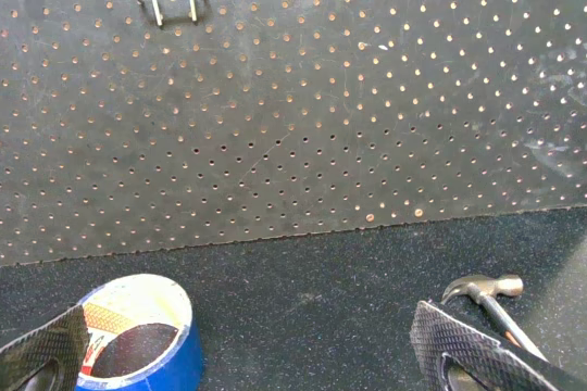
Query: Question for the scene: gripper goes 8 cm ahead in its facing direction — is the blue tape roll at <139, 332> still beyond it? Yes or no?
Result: yes
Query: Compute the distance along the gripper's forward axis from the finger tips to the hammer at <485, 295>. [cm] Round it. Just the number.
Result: 13
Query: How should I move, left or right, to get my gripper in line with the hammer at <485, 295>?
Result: right
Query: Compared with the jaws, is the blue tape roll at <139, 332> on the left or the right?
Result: left
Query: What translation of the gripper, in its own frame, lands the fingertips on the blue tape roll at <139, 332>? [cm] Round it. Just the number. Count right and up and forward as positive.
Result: -9, -16, 13
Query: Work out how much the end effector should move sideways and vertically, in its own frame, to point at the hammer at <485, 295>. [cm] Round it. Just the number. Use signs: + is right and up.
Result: 18, -12
